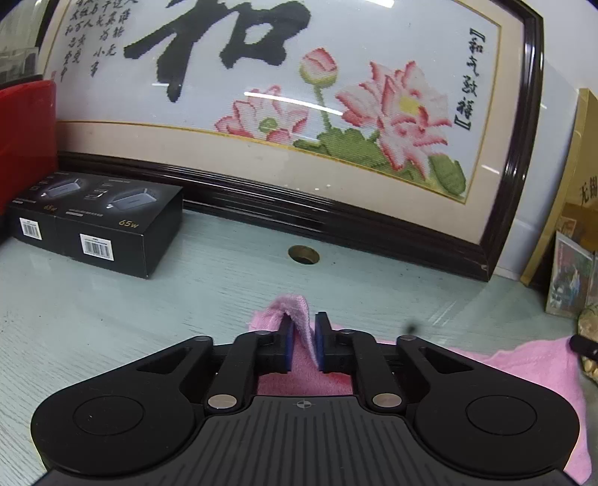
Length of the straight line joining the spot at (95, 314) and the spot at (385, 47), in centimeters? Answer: 38.5 centimeters.
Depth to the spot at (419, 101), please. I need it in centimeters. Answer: 26.8 centimeters.
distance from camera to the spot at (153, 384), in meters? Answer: 0.061 meters.
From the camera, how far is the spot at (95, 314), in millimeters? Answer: 164 millimeters.
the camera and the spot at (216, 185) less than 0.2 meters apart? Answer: No.
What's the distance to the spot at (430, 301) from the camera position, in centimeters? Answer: 28.4 centimeters.
